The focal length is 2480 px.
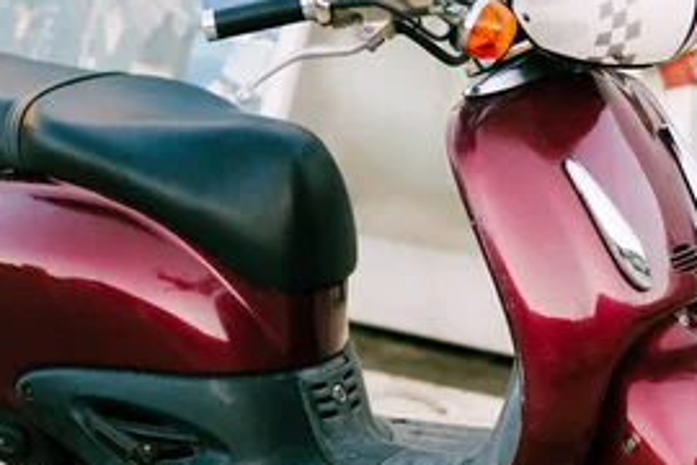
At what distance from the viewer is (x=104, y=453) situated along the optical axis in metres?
4.11

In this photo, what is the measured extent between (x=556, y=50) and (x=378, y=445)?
826 mm

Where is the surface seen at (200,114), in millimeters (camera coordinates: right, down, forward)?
(-245, -194, 4098)

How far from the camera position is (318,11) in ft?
12.3

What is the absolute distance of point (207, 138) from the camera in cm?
402

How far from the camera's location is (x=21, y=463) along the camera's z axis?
4227mm

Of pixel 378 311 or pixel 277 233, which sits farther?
pixel 378 311

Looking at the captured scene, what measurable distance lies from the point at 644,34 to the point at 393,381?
6.53ft

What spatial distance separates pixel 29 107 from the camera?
414cm

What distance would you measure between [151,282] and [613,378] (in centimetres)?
81

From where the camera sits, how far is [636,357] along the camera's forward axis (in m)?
3.67

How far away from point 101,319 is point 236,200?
30cm

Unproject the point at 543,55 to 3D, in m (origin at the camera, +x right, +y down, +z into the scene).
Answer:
(0.30, -0.27, 3.79)

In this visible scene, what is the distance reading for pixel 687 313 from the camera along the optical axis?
375 centimetres

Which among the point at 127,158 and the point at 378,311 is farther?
the point at 378,311

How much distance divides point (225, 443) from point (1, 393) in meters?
0.42

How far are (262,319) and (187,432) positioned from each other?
0.23 meters

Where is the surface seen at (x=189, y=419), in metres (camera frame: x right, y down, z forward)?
(-0.26, 0.31, 4.05)

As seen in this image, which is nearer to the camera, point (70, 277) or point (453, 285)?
point (70, 277)

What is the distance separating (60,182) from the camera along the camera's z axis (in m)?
4.15

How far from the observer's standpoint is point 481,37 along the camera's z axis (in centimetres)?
363
